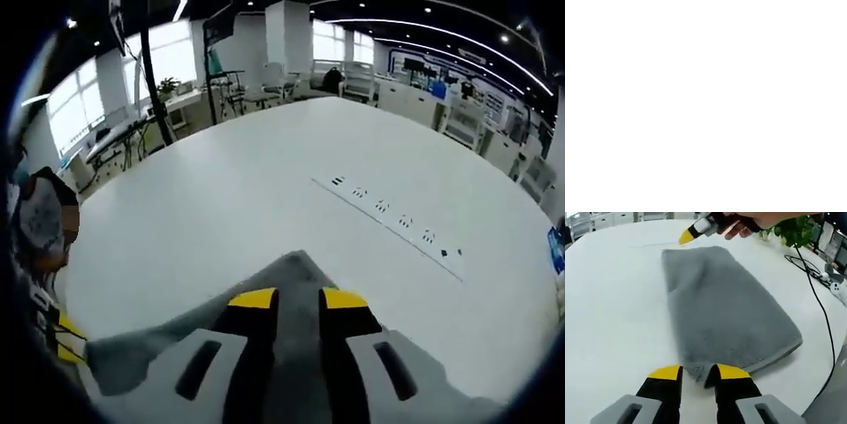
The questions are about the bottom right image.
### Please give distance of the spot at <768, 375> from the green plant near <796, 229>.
727 mm.

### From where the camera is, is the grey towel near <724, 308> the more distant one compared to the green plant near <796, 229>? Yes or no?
No.

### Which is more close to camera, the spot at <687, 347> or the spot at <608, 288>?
The spot at <687, 347>.

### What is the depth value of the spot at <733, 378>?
88 mm.

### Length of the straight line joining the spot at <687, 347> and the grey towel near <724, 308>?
87 mm.

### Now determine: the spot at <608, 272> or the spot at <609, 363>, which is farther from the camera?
The spot at <608, 272>.

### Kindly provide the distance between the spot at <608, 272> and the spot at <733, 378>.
356 mm.

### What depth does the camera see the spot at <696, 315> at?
199 mm.

